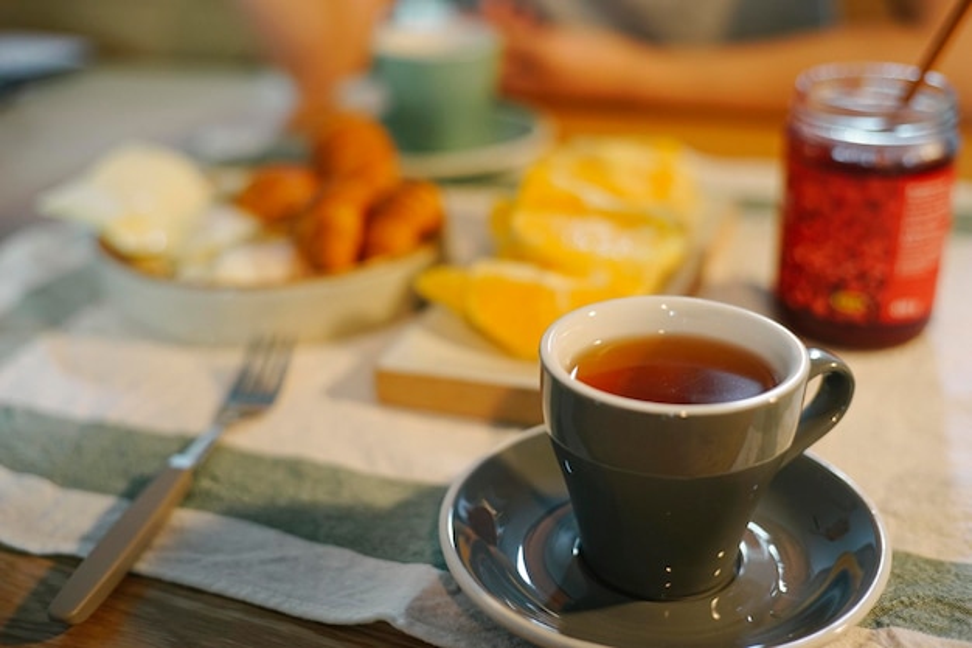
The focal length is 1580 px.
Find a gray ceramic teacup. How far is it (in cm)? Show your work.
Position in the image: (677, 451)
Edge pixels: (593, 572), (764, 317)
Apparent span = √((764 - 593)² + (572 - 317)²) = 307 px
Physical span ≈ 9.9 cm
Distance = focal length · physical span / apparent span = 1580 · 9.9 / 307 = 51.0 cm
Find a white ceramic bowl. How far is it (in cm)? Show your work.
Position in the image: (264, 305)
Edge pixels: (112, 305), (413, 296)
Apparent span = √((413 - 112)² + (305 - 296)²) = 301 px
Physical span ≈ 13.5 cm
Distance = focal length · physical span / apparent span = 1580 · 13.5 / 301 = 70.9 cm
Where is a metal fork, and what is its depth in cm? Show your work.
Position in the image: (170, 487)
Edge pixels: (61, 620), (291, 341)
Apparent span = √((291 - 61)² + (620 - 341)²) = 362 px
Physical span ≈ 13.1 cm
Distance = focal length · physical span / apparent span = 1580 · 13.1 / 362 = 57.2 cm
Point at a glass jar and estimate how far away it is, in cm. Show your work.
Position in the image: (867, 204)
Edge pixels: (851, 344), (879, 64)
Apparent span = √((879 - 851)² + (344 - 64)²) = 281 px
Physical span ≈ 11.7 cm
Distance = focal length · physical span / apparent span = 1580 · 11.7 / 281 = 65.8 cm
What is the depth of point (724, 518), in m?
0.51
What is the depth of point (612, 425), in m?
0.49
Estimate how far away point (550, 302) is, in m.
0.65
